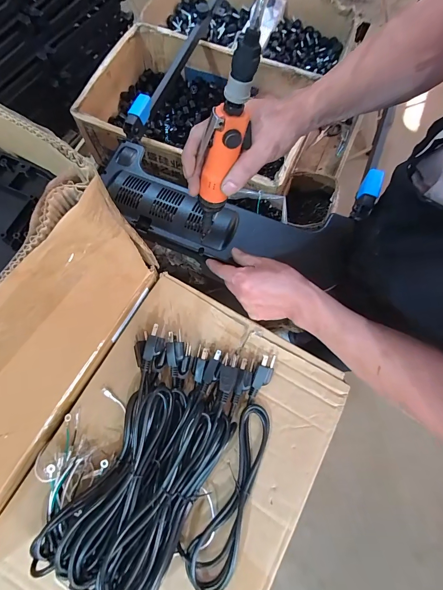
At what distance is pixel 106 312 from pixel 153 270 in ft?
0.347

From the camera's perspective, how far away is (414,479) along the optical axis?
5.328ft

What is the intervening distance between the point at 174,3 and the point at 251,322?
1072 mm

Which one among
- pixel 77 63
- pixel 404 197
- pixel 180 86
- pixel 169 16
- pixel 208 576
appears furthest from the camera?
pixel 77 63

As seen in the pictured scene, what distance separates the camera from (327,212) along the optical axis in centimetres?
77.0

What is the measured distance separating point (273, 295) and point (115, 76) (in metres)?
0.739

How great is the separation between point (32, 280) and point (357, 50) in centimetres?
44.4

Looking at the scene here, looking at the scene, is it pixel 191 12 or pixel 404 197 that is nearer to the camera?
pixel 404 197

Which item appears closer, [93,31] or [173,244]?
[173,244]

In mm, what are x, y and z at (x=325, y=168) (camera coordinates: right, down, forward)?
(308, -390, 913)

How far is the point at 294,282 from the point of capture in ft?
1.467

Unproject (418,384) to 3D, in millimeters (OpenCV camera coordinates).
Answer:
(222, 99, 376)

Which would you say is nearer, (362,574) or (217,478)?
(217,478)

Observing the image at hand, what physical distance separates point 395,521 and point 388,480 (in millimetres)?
178

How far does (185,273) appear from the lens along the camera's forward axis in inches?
22.59

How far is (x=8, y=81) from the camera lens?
3.739 feet

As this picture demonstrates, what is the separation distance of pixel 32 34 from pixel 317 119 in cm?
147.9

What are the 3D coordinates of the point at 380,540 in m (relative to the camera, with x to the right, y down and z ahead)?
(0.649, 1.009, 1.412)

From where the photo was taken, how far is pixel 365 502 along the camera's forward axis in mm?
1546

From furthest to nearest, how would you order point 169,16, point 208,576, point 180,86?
point 169,16, point 180,86, point 208,576

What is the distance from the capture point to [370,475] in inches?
64.36

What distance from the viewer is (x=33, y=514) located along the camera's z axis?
43.1 centimetres

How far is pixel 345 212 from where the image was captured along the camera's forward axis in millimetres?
1498
